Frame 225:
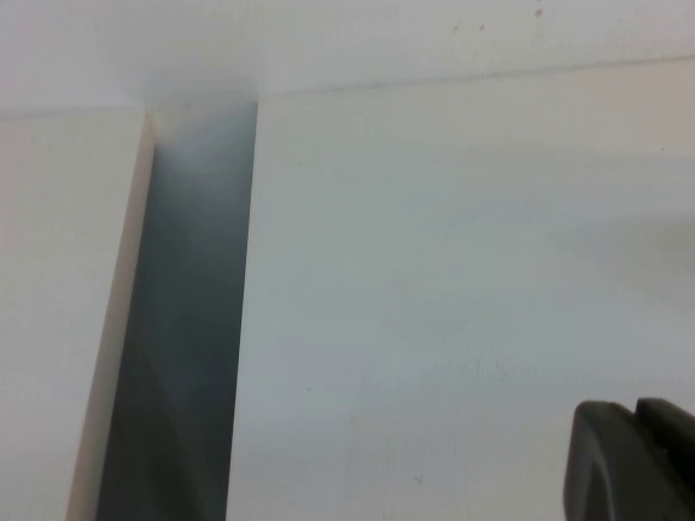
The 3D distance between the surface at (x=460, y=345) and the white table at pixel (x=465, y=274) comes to 0.057 metres.
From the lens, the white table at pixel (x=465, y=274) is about 0.406 metres away.
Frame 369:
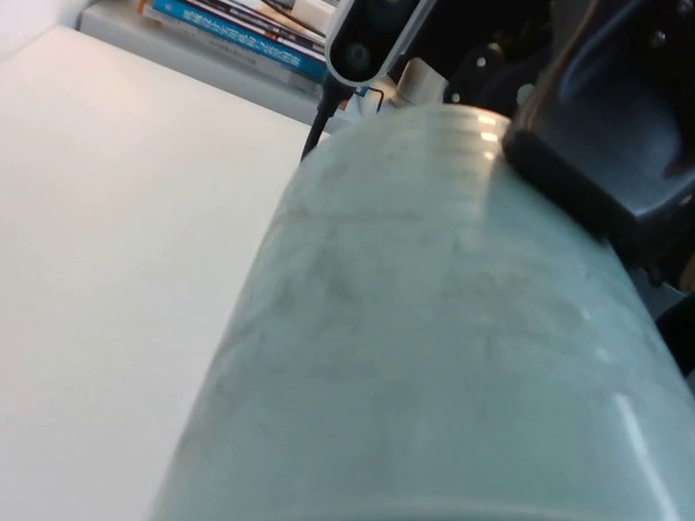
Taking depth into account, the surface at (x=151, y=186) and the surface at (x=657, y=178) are 0.597 metres apart.
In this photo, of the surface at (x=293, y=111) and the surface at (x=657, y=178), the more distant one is the surface at (x=293, y=111).
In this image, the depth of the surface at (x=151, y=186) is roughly 0.674 metres.
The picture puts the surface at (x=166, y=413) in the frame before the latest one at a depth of 0.830 metres.
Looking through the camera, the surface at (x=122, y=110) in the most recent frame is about 0.780 metres away.
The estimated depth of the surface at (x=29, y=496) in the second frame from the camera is 0.377 metres.
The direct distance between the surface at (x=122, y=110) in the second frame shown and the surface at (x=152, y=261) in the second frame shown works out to 0.269 metres.
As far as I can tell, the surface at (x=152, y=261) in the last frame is 0.581 metres from the camera.
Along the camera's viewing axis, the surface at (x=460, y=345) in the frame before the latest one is 0.363 metres out.
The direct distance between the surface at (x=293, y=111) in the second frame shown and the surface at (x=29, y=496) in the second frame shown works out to 0.714 metres.
